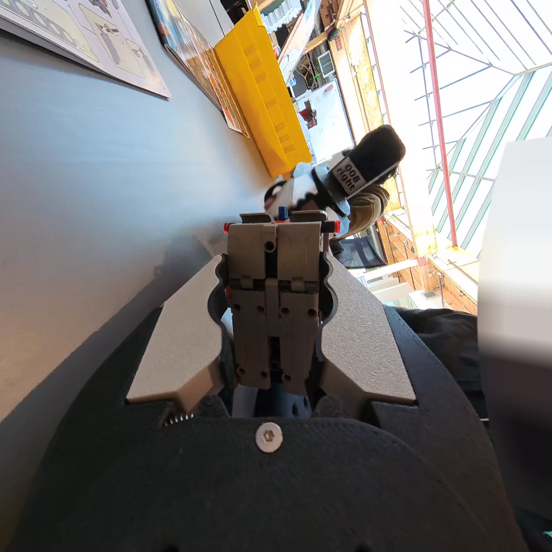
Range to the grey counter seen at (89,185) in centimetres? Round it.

11 cm

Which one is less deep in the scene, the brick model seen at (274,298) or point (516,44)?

the brick model seen at (274,298)

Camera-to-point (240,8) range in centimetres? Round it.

343 cm

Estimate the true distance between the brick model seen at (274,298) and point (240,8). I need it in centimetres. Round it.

519 cm

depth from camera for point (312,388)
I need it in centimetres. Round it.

14 cm

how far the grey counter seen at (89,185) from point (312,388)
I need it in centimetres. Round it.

16 cm

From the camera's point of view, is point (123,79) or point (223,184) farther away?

point (223,184)

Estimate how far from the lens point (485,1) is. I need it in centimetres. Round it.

448 cm

